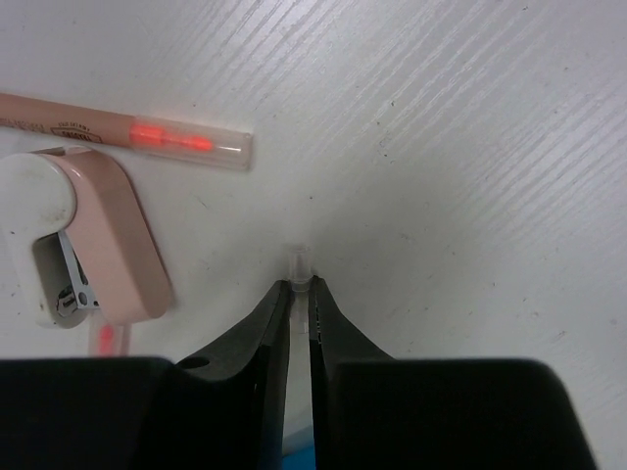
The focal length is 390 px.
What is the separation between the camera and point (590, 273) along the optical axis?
0.141 metres

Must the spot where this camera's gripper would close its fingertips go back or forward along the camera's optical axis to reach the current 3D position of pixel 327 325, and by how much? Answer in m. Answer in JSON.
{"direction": "back", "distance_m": 0.054}

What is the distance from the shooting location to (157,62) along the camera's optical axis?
12.8 centimetres

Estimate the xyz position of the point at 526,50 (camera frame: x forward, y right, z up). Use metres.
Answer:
(0.119, 0.066, 0.058)

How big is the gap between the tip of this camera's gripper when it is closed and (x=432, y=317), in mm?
53

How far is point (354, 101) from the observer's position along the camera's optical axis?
0.127 m

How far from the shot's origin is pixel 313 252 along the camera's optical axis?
14.6 cm

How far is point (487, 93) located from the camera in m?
0.124

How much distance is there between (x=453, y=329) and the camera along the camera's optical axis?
6.01 inches

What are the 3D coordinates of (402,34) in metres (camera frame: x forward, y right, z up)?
(0.120, 0.027, 0.064)

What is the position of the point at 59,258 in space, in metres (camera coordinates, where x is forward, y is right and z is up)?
(0.131, -0.088, -0.007)

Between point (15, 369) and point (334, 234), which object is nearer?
point (15, 369)

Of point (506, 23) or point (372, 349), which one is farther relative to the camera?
point (506, 23)

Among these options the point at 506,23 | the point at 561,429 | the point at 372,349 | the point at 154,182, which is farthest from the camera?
the point at 154,182

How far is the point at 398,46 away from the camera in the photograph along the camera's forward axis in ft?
0.398

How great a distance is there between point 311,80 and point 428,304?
92 millimetres

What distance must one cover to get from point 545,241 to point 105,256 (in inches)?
6.01

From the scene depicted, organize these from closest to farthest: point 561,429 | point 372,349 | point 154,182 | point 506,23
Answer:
point 561,429 < point 372,349 < point 506,23 < point 154,182

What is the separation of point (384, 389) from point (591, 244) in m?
0.142

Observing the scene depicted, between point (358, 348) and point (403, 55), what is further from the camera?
point (403, 55)

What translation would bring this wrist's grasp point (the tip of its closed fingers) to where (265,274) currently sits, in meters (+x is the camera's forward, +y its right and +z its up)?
(0.001, -0.014, 0.005)

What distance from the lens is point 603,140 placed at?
0.126 meters

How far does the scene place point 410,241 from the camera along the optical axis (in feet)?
0.466

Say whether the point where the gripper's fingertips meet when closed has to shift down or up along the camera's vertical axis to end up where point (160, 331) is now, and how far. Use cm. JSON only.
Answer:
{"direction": "down", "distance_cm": 2.0}

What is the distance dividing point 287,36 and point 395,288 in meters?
0.096

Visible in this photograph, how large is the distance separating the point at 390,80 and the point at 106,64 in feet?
0.312
